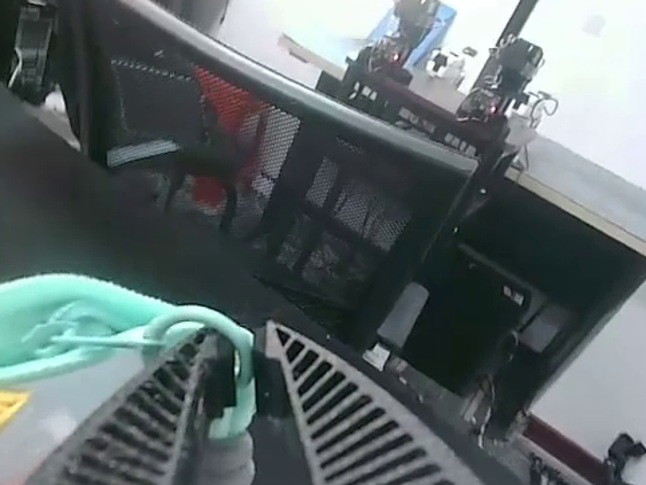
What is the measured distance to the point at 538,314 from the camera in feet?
5.955

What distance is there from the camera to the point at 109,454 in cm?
9.0

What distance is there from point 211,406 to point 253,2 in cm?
235.4

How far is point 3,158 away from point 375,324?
0.458 metres

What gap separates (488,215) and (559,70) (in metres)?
0.528

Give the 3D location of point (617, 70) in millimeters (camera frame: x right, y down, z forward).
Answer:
(846, -496, 1814)

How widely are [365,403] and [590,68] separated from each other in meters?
1.977

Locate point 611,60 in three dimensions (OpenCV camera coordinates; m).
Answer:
(0.831, -0.523, 1.815)

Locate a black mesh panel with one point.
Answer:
[318, 209]

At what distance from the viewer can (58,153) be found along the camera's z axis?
2.103ft

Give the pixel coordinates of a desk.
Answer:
(586, 190)

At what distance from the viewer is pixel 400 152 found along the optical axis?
60.9 centimetres

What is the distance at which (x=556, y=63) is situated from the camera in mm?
1887

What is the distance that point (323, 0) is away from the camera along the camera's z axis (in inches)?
85.04

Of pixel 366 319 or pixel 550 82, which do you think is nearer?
pixel 366 319

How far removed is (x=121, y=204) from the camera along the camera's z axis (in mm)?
610

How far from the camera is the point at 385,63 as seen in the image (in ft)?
4.834

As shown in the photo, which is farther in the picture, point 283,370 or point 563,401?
point 563,401

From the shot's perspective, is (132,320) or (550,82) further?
(550,82)
